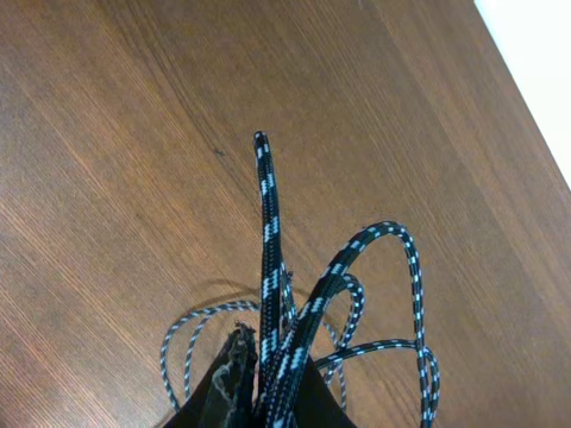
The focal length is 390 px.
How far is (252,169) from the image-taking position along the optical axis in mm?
410

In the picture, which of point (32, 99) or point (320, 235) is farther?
point (320, 235)

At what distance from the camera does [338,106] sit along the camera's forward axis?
0.449 metres

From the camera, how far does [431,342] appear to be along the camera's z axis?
49.3cm

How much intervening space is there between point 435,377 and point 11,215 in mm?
503

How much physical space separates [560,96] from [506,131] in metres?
0.076

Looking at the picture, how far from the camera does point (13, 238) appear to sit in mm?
329

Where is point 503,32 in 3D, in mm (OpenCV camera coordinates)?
(294, -245, 526)

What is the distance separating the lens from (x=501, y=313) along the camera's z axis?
0.538 metres

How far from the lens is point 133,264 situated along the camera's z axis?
36.5 cm

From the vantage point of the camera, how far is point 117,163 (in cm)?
36.1

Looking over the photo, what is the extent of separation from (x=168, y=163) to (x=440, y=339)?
39.7cm

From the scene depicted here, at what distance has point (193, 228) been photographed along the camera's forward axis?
0.387 m

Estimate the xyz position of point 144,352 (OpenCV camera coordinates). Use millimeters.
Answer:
(-137, 134, 368)

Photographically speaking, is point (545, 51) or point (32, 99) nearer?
point (32, 99)

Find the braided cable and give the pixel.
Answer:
(270, 239)

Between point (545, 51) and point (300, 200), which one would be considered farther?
point (545, 51)

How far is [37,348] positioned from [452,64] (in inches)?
22.48
